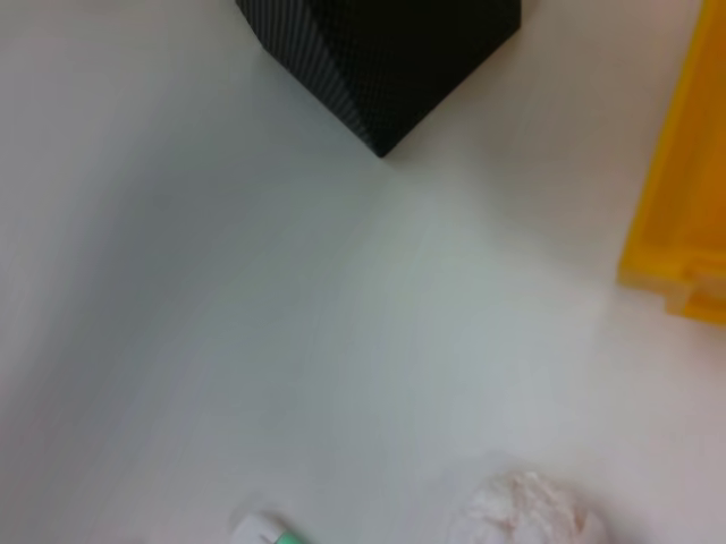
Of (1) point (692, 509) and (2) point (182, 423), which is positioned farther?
(2) point (182, 423)

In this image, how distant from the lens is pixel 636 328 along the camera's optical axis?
8.41 inches

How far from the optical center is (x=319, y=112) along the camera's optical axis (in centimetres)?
25.7

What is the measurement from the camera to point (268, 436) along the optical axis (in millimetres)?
229

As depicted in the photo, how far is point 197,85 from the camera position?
0.272 metres

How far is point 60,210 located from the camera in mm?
269

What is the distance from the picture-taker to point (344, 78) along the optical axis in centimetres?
20.0

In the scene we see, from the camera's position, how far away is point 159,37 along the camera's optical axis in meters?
0.282

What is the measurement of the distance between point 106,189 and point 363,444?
141mm

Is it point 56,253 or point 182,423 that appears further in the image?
point 56,253

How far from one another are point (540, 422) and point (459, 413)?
25 mm

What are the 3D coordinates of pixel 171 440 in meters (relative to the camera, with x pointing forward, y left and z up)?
(0.236, 0.068, -0.057)

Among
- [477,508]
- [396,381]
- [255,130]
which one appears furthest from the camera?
[255,130]

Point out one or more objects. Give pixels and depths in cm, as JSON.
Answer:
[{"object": "paper ball", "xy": [524, 508], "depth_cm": 18.8}]

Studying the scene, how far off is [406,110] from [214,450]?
132mm

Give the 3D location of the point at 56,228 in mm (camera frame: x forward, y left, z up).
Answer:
(268, 121, 17)

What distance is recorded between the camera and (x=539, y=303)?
22.2 centimetres

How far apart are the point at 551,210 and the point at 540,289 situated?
28 mm
